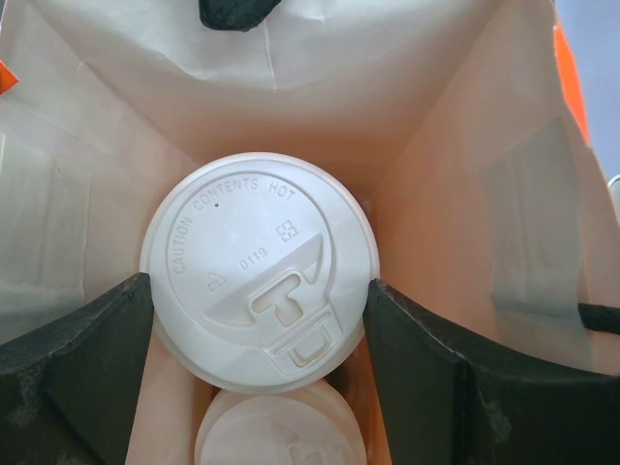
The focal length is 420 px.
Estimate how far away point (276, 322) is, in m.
0.14
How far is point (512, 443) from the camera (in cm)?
6.1
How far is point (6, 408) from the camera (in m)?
0.06
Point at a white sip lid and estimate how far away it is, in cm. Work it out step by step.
Location: (259, 254)
Opposite edges: (234, 155), (288, 389)
Size in pixels = √((288 - 234)² + (389 - 155)²) = 240 px
Physical size ≈ 8.0 cm
Depth = focal length · physical size / size in pixels = 420 · 8.0 / 240 = 14.0 cm
